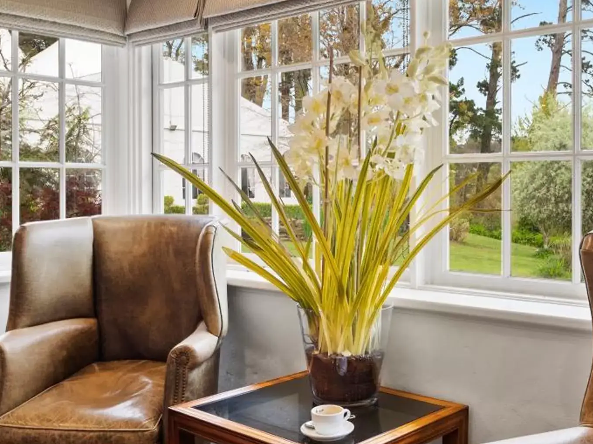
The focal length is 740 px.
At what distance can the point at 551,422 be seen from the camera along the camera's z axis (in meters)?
1.93

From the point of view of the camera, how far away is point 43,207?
3428 mm

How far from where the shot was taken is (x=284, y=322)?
106 inches

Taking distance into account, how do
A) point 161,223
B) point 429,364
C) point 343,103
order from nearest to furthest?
point 343,103 < point 429,364 < point 161,223

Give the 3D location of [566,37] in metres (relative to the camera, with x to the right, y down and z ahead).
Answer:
(0.80, -0.55, 2.13)

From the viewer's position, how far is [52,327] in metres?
2.71

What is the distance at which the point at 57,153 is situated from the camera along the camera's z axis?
3.47 metres

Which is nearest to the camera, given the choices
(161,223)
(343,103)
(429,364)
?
(343,103)

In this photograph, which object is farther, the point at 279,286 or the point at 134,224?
the point at 134,224

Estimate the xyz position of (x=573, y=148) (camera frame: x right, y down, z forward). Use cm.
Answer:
(81, -22, 209)

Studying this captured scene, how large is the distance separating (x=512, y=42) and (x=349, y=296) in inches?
37.7

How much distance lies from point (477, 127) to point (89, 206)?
199 centimetres

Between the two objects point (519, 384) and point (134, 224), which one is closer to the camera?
point (519, 384)

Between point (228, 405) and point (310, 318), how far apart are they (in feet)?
1.10

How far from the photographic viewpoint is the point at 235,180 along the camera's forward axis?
317cm

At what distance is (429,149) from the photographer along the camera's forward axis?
2397 millimetres

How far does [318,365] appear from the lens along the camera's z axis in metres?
2.06

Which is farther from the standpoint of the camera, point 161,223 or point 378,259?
point 161,223

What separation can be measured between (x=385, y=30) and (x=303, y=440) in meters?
1.45

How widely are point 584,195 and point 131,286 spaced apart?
1.69 meters

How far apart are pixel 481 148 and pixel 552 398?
2.70 feet

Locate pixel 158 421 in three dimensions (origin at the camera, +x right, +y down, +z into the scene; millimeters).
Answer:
(-401, 595, 2262)

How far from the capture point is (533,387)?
6.44 feet
